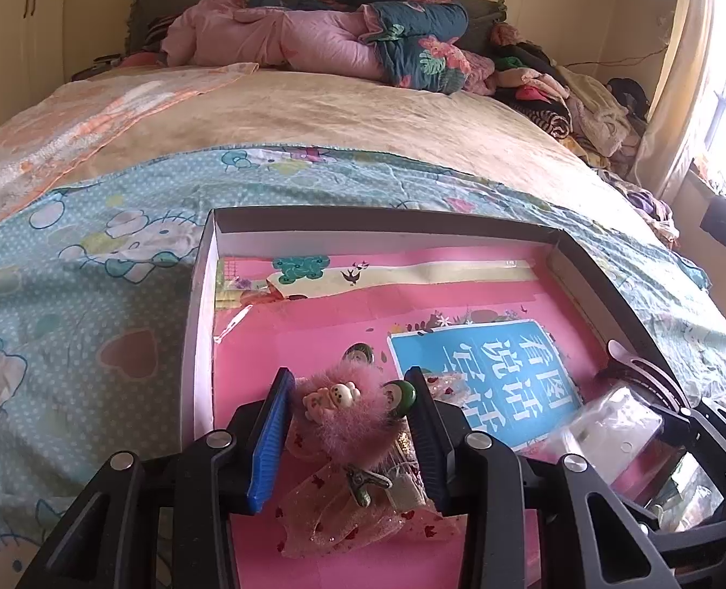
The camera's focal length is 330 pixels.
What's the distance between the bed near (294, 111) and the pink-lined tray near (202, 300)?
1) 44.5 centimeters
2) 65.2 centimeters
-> 1) 44.5 centimeters
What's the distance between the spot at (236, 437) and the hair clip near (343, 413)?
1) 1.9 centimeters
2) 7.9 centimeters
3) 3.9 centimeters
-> 3) 3.9 centimeters
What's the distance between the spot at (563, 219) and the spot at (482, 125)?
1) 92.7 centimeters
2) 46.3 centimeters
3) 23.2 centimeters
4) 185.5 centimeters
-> 2) 46.3 centimeters
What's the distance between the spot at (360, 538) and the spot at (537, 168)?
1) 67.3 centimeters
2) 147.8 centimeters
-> 1) 67.3 centimeters
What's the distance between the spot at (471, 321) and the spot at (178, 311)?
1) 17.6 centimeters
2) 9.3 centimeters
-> 1) 17.6 centimeters
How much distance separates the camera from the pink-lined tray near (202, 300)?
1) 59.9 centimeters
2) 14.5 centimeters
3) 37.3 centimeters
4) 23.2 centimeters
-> 2) 14.5 centimeters
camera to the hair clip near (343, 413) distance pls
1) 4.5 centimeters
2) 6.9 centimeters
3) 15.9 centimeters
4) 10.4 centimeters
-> 4) 10.4 centimeters
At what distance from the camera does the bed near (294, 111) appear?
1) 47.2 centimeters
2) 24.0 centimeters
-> 1) 47.2 centimeters
